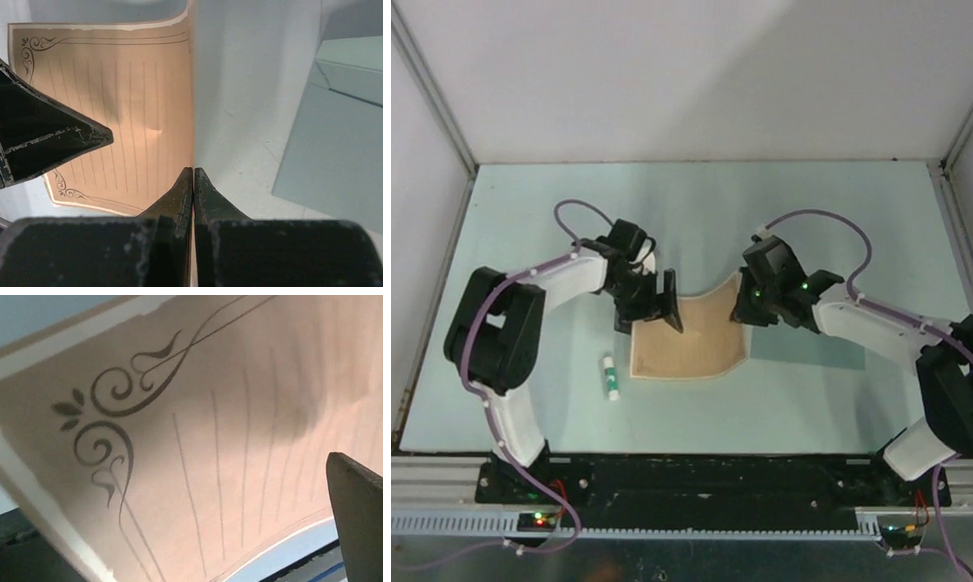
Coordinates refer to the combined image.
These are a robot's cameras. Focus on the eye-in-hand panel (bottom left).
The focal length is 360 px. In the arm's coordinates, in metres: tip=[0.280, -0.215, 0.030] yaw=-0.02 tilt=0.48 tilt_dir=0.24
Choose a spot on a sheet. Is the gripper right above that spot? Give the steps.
Sheet: pixel (343, 341)
Spot straight below the gripper: (229, 456)
Error right in the picture ≈ 0.055 m
Error up in the picture ≈ 0.036 m
Picture right, in the arm's axes = (cos(yaw), sin(yaw)) = (cos(-0.02), sin(-0.02)) = (1.000, -0.020)
Picture up, in the arm's axes = (-sin(yaw), cos(yaw)) = (0.020, 1.000)
Move = error right × picture right + error up × picture up = 0.055 × (1.000, -0.020) + 0.036 × (0.020, 1.000) = (0.056, 0.035) m
Goal = tip + move = (0.280, -0.215) + (0.056, 0.035) = (0.336, -0.180) m
Length of the move = √(0.056² + 0.035²) = 0.066 m
Lined up (within 0.02 m)? 0.066 ≥ 0.02, so no
